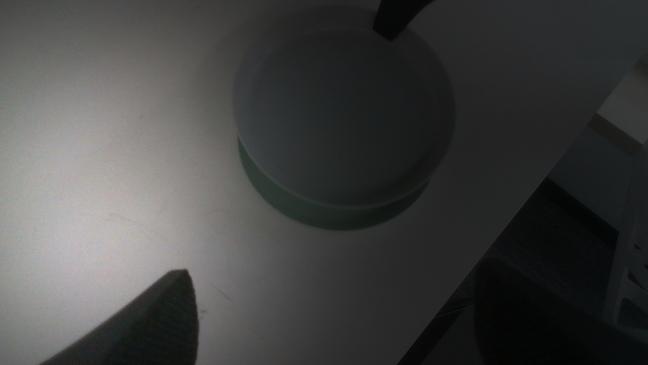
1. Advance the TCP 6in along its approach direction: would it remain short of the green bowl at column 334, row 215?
yes
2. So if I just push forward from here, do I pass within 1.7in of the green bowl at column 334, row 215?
no
